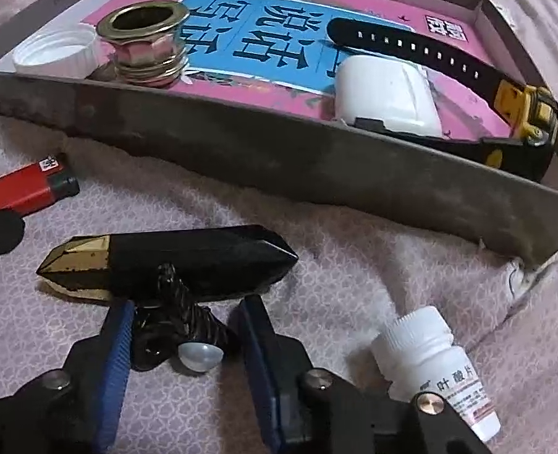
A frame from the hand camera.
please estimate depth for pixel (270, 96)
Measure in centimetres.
16.4 centimetres
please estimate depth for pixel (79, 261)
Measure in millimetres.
109 millimetres
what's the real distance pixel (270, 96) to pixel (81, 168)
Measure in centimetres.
8.9 centimetres
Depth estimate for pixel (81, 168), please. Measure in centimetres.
14.3 centimetres
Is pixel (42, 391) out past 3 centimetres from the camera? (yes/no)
yes
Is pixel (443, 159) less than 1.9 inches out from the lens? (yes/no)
no
